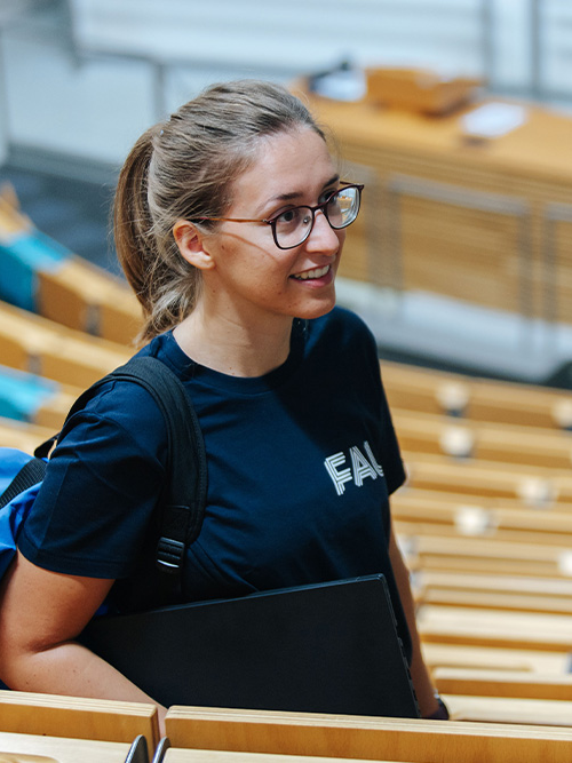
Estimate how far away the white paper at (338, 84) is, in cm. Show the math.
Edge pixels: (311, 88), (366, 84)
Actual span ≈ 38.9 cm
Span in the image = sqrt((366 - 311)^2 + (88 - 84)^2) = 55 px
Focal length ≈ 1270 px
Distance from the camera = focal length * actual span / span in the image = 1270 * 38.9 / 55 = 898.2 cm
